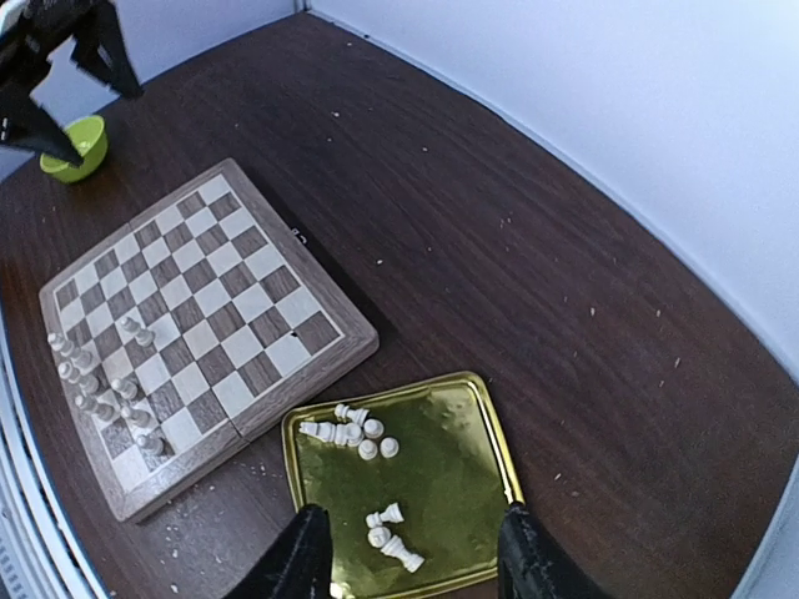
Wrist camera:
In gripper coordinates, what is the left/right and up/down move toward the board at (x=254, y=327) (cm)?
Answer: left: 13 / down: 8
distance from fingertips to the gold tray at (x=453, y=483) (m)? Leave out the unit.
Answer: 0.25
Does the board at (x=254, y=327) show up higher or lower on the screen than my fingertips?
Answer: higher
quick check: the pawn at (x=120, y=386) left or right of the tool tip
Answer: left
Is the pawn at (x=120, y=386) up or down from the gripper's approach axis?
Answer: down
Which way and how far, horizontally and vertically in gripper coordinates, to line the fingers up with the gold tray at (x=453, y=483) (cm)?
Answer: right: 4 / down: 18
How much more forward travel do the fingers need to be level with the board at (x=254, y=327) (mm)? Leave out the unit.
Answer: 250
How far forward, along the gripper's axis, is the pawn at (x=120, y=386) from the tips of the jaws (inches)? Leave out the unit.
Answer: 7
